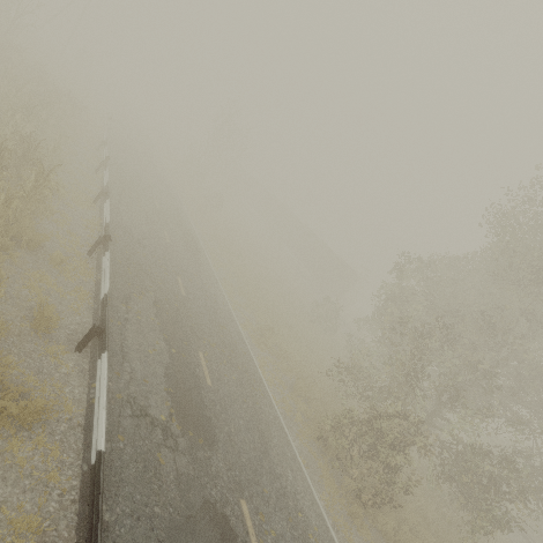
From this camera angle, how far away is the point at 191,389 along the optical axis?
10.3 m

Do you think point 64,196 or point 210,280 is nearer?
point 64,196

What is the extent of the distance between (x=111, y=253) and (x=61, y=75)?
32155 mm

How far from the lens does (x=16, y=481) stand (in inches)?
210

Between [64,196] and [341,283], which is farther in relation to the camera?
[341,283]

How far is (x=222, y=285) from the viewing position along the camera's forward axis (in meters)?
21.0

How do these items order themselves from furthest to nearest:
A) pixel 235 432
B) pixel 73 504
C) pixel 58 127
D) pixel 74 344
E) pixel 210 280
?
pixel 58 127 → pixel 210 280 → pixel 235 432 → pixel 74 344 → pixel 73 504

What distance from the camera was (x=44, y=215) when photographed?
1172 cm

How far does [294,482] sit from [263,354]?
740cm

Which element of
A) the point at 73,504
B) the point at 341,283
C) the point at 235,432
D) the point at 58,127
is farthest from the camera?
the point at 341,283

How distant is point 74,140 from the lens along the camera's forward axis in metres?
22.0

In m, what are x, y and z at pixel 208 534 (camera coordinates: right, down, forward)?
(-1.25, 5.11, 6.99)

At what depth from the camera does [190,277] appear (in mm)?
17487

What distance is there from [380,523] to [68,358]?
1175 centimetres

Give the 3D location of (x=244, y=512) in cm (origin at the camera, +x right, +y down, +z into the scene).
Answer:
(-64, 541, 816)

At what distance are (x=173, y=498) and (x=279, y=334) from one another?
13618mm

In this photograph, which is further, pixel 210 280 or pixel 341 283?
pixel 341 283

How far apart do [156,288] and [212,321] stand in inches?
111
